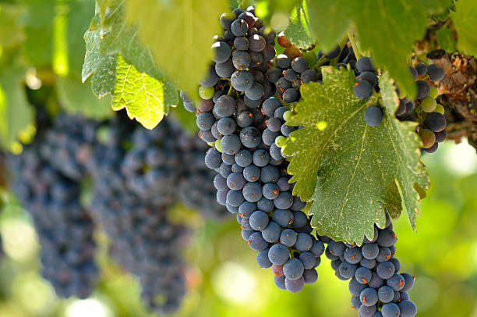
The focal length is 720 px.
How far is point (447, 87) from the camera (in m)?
0.556
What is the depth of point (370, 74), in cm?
46.1
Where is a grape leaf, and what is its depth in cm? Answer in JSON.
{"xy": [353, 158], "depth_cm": 48.2}
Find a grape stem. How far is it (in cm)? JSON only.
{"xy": [354, 44], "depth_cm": 48.5}
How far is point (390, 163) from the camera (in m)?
0.474
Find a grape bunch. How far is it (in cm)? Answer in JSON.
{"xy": [253, 154], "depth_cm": 49.0}
